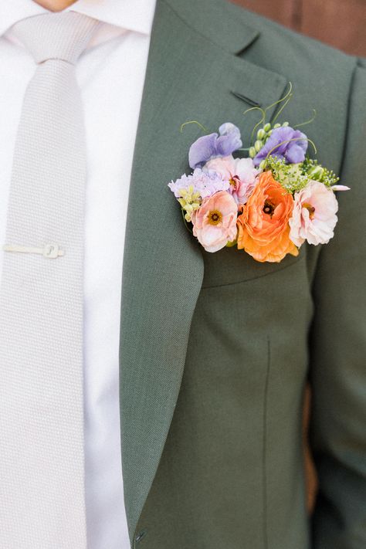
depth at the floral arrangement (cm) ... 58.6
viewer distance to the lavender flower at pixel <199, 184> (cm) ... 58.5
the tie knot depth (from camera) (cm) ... 63.6
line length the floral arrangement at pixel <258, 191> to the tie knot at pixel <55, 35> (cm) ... 19.6
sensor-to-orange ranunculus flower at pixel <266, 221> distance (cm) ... 58.8
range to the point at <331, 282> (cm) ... 67.5
